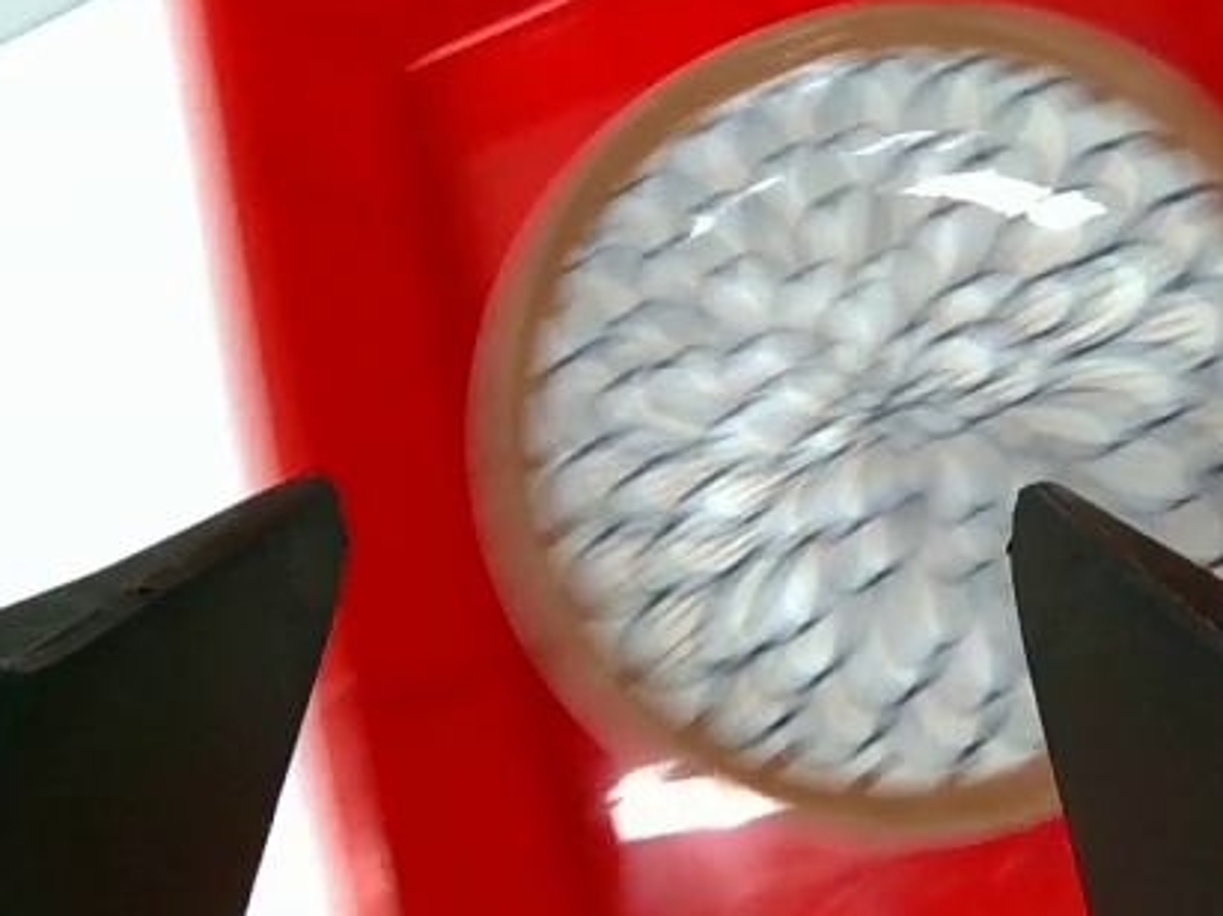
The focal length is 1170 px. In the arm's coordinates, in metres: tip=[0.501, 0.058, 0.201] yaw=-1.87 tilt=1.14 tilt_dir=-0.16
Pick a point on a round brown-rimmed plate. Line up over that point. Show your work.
Round brown-rimmed plate: pixel (906, 263)
Spot straight below the gripper: (879, 586)
Offset right in the image ≈ 0.010 m
Offset up in the image ≈ 0.086 m
Image right, in the arm's axes = (cos(yaw), sin(yaw)) = (cos(-1.87), sin(-1.87)) = (-0.295, -0.956)
Image up, in the arm's axes = (-sin(yaw), cos(yaw)) = (0.956, -0.295)
Move = offset right * image right + offset up * image up = 0.010 * (-0.295, -0.956) + 0.086 * (0.956, -0.295) = (0.079, -0.035) m
Target = tip + move = (0.501, 0.058) + (0.079, -0.035) = (0.580, 0.023) m
Distance to move = sqrt(0.079^2 + (-0.035)^2) = 0.086 m
Lined up already (within 0.02 m)? 0.086 >= 0.02, so no
